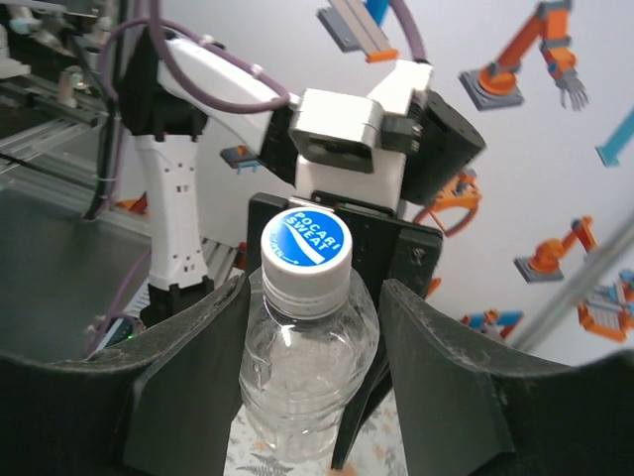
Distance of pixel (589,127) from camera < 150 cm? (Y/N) Y
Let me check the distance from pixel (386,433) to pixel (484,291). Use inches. around 17.1 in
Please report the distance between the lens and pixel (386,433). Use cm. around 62.5 cm
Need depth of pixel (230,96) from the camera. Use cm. around 35.3 cm
